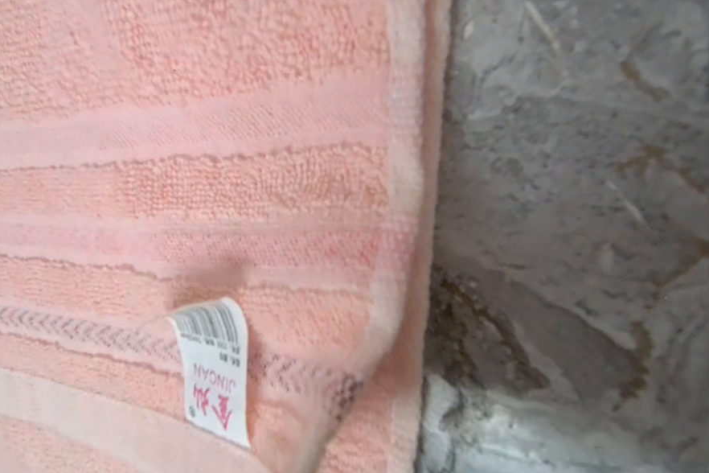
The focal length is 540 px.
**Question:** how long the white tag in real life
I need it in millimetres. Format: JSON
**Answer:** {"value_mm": 37}

